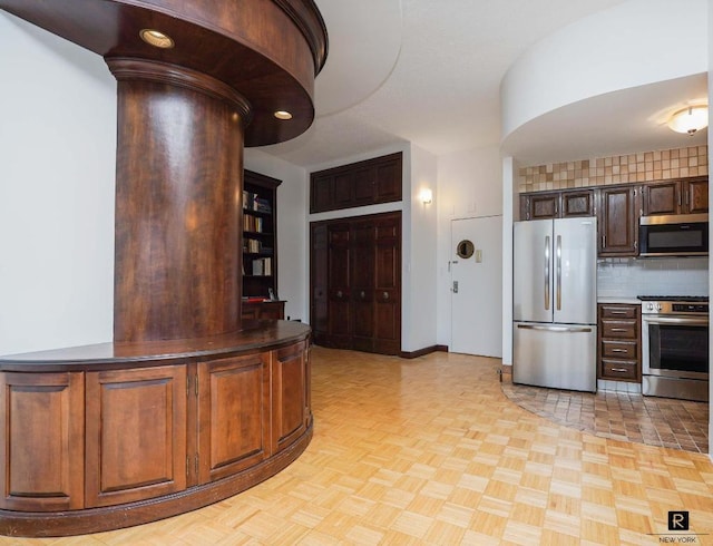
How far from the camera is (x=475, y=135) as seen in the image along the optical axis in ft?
18.2

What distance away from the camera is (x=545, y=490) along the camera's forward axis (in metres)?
2.26

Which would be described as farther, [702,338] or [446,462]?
[702,338]

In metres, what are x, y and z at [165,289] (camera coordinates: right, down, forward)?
(-1.10, 0.09, 2.37)

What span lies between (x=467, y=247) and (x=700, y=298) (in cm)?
280

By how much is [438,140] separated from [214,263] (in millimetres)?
4262

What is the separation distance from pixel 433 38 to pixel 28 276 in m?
3.26

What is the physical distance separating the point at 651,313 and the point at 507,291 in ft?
4.53

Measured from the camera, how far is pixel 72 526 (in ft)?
6.08

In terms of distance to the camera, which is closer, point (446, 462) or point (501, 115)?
point (446, 462)

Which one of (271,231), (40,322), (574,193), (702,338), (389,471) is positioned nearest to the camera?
(40,322)

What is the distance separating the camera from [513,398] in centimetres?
402

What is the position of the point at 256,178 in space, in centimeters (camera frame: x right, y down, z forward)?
(-143, -135, 587)

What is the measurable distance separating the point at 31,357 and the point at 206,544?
1.16 m

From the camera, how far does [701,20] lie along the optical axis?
277 cm

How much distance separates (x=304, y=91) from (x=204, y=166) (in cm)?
79

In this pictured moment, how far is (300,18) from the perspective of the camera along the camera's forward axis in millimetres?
2455

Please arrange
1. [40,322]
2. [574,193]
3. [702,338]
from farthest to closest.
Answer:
[574,193]
[702,338]
[40,322]

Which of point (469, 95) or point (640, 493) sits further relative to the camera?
point (469, 95)

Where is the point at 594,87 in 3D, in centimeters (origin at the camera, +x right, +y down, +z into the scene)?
(180, -140, 309)

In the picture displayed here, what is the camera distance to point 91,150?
225 cm

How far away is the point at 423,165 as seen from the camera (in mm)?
6191

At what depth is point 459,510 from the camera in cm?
206
